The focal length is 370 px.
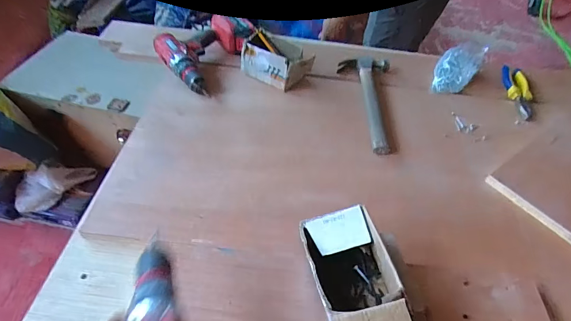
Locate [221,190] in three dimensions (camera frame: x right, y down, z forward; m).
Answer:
(-0.107, 0.050, 0.616)

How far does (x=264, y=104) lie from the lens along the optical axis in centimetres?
76.8

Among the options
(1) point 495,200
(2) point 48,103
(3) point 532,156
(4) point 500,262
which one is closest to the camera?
(4) point 500,262

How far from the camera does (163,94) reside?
74.8 cm

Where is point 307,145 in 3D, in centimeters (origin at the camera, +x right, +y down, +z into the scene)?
(4.2, -2.8, 68.5)

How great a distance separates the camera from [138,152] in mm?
642

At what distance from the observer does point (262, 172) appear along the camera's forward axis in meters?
0.641

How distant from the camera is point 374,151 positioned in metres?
0.695

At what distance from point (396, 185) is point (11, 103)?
1.303 meters

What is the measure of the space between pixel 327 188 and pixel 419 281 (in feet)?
0.661

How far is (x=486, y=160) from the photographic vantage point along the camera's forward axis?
0.707 m

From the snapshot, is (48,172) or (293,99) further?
(48,172)

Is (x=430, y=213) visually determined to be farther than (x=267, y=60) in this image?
No

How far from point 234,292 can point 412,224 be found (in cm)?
29.5

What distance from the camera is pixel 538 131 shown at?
0.772 meters

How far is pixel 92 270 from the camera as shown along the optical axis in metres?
0.526

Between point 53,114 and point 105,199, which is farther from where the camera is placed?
point 53,114

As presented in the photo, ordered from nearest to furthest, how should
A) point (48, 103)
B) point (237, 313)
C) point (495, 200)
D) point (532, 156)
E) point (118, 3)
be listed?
point (237, 313) < point (495, 200) < point (532, 156) < point (48, 103) < point (118, 3)

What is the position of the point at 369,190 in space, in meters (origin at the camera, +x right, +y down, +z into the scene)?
(0.143, 0.052, 0.625)

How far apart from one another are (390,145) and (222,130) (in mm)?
326

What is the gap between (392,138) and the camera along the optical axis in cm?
72.6

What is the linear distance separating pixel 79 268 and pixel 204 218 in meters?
0.187

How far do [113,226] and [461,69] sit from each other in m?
0.806
